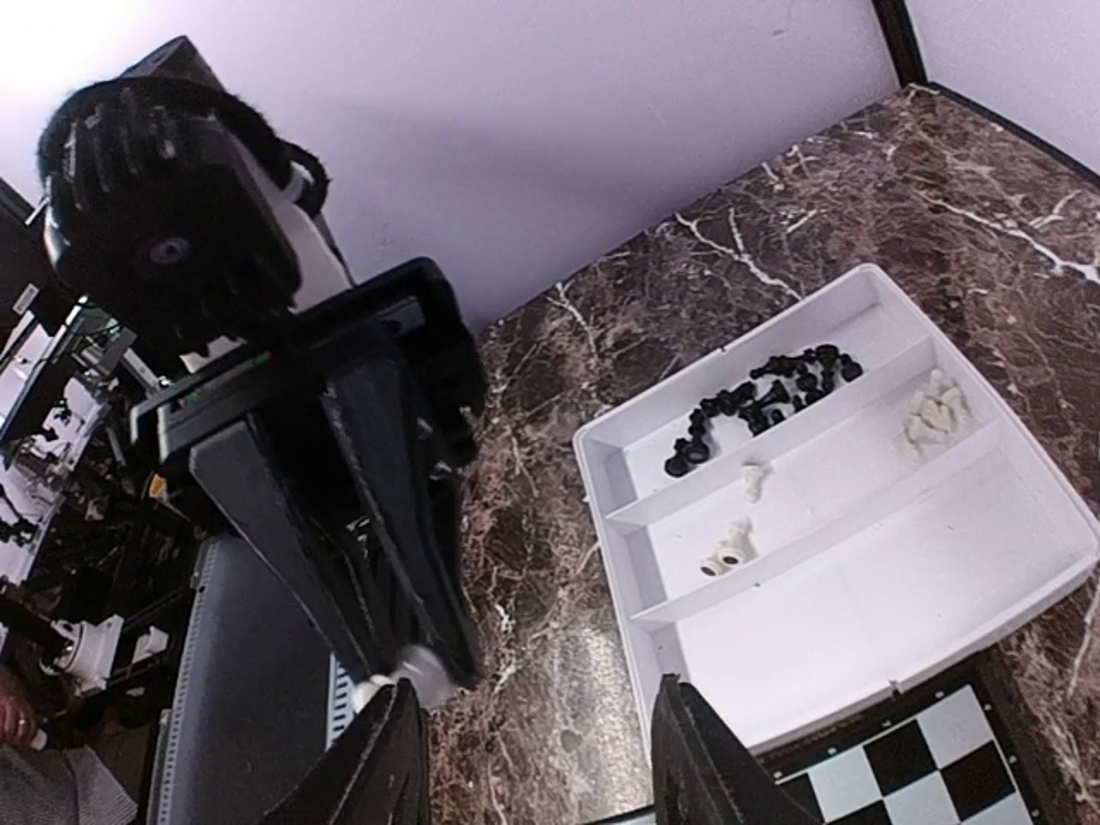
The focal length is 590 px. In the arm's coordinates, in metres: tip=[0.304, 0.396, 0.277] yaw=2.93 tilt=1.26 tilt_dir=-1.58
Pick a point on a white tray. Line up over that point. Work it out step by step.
White tray: pixel (899, 562)
Going straight down, the gripper lands at: (794, 787)
Offset right in the image ~ 0.090 m
Offset up in the image ~ 0.111 m
Image right, in the arm's axes = (cos(yaw), sin(yaw)) = (cos(2.93), sin(2.93)) = (-0.978, 0.210)
Image up, in the arm's axes = (-sin(yaw), cos(yaw)) = (-0.210, -0.978)
Move = offset right * image right + offset up * image up = 0.090 * (-0.978, 0.210) + 0.111 * (-0.210, -0.978) = (-0.111, -0.090) m
New position = tip + move = (0.304, 0.396) + (-0.111, -0.090) = (0.193, 0.306) m
Length of the move = sqrt((-0.111)**2 + (-0.090)**2) = 0.143 m
Lined up before moving (within 0.02 m)? 0.143 >= 0.02, so no
